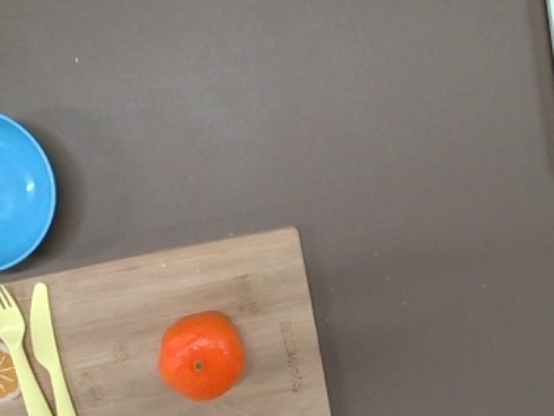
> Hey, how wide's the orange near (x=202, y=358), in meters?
Approx. 0.070 m
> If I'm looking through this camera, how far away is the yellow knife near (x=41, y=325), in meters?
Approx. 0.543 m
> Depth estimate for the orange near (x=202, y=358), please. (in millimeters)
Approx. 496 mm
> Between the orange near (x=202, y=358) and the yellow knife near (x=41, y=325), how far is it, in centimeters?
Approx. 15.5 cm
